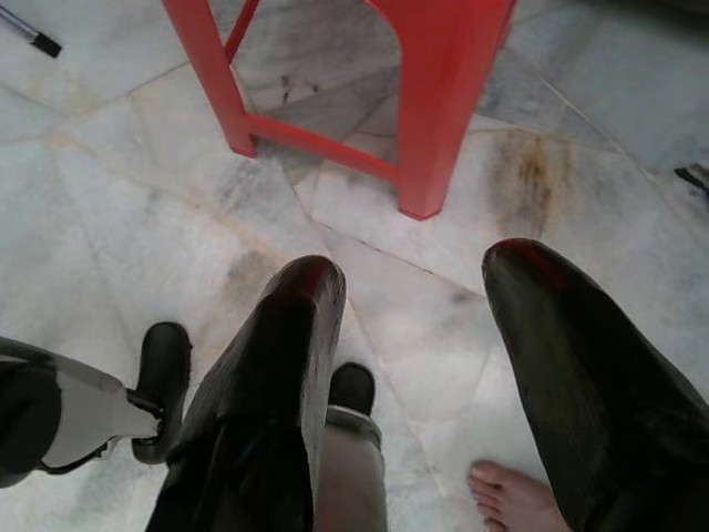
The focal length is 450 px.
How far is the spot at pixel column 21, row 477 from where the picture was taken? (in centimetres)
32.9
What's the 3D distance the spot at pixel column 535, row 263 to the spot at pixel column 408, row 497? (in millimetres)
631
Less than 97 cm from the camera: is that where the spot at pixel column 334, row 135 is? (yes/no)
Yes.
